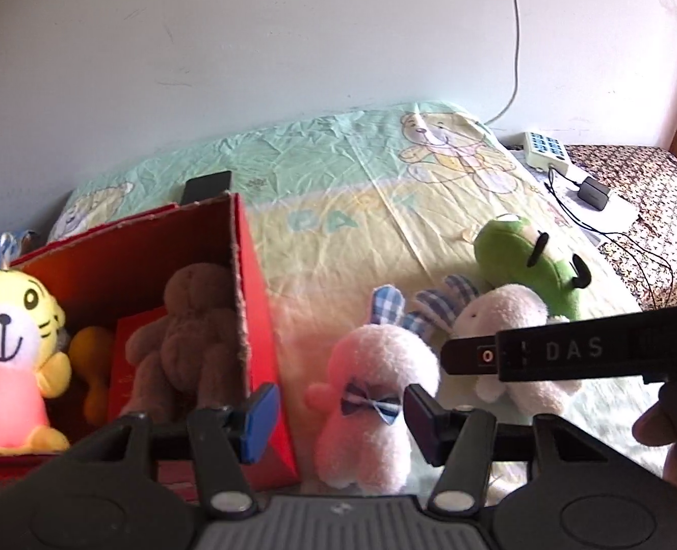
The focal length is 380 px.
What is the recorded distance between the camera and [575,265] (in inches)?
10.62

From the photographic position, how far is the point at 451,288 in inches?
13.53

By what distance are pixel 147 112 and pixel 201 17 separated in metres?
0.193

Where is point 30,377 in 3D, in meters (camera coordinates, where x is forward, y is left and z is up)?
(0.229, 0.256, -0.079)

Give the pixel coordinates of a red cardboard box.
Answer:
[259,317]

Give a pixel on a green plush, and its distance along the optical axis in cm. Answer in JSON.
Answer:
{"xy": [527, 261], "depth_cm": 30.2}

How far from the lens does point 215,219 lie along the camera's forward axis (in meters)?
0.292

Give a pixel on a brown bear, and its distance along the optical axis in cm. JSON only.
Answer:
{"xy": [190, 327], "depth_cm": 24.9}

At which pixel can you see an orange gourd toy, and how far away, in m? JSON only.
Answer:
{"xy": [91, 363], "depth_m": 0.276}

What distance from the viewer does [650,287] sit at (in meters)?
0.500

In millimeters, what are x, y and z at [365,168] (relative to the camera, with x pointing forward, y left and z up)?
(525, -38, 151)

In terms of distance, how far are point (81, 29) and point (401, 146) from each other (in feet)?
1.896

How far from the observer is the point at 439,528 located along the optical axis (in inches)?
1.99

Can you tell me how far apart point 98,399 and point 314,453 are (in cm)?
18.9

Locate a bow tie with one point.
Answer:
(363, 396)

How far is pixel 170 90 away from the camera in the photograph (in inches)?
21.80

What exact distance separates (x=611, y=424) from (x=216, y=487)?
33.4cm

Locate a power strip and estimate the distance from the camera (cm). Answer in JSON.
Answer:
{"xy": [547, 149], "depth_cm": 69.9}

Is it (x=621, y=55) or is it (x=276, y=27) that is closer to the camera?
(x=276, y=27)

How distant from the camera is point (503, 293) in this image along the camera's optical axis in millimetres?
272

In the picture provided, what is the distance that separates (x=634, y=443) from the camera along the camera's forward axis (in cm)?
23.2

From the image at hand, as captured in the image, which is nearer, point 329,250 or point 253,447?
point 253,447
